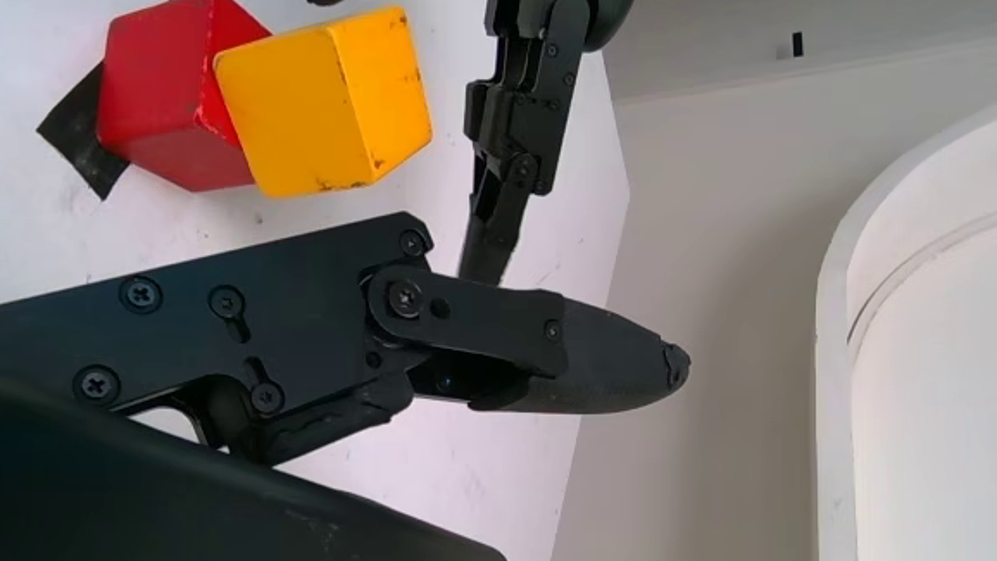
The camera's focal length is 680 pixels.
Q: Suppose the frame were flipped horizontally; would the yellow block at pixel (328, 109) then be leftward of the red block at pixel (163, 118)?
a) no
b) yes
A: b
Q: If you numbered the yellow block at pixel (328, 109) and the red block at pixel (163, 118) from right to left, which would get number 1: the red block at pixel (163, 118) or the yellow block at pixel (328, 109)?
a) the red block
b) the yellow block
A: b
